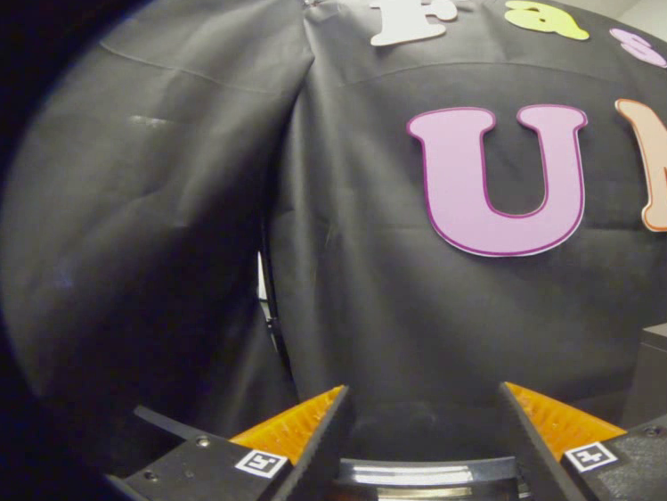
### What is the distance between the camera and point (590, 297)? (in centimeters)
32.3 cm

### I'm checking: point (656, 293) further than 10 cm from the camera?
yes

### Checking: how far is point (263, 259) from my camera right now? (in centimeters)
45.9 cm

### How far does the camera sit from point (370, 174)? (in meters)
0.487 m

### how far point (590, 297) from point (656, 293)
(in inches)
6.0 in

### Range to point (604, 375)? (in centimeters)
29.8 cm

